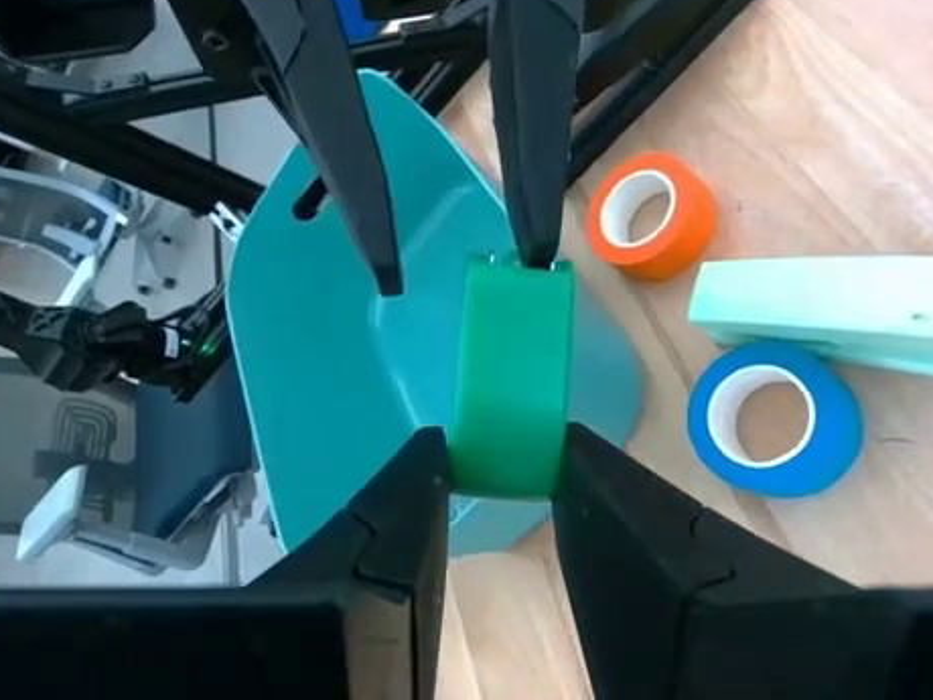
With only the camera's flash lighting them and equally reflective surfaces, which should I tell someone will look brighter, the orange tape roll at 654,256 or the green tape roll at 518,311? -> the green tape roll
Suppose the green tape roll at 518,311 and the orange tape roll at 654,256 traded spots. Would the green tape roll at 518,311 then be farther from the camera than the orange tape roll at 654,256? -> yes
